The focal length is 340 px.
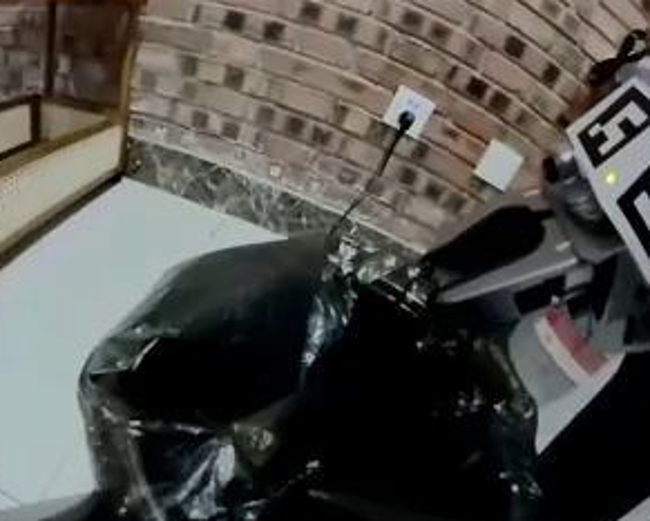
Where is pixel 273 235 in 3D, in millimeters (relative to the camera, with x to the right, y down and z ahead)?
(-130, -66, 896)

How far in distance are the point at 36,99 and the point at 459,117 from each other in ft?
3.33

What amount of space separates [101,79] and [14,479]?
905 mm

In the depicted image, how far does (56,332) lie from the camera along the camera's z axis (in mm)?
374

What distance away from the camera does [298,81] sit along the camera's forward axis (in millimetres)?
750

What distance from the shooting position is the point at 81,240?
55.0 centimetres

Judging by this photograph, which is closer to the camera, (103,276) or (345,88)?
(103,276)

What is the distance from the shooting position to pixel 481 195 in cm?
86.4

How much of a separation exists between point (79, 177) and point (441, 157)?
0.79 meters

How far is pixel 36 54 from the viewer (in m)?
0.65

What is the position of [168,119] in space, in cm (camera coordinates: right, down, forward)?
(-36.0, -36.8, 77.4)

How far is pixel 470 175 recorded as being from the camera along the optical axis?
84.3 cm

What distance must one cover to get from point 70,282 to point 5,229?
144 millimetres

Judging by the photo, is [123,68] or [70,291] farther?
[123,68]

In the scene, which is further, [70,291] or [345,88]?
[345,88]

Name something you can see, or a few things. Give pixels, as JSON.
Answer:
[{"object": "wastebasket", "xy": [237, 414]}]

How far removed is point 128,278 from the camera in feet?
1.75

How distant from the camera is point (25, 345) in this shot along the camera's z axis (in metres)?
0.33
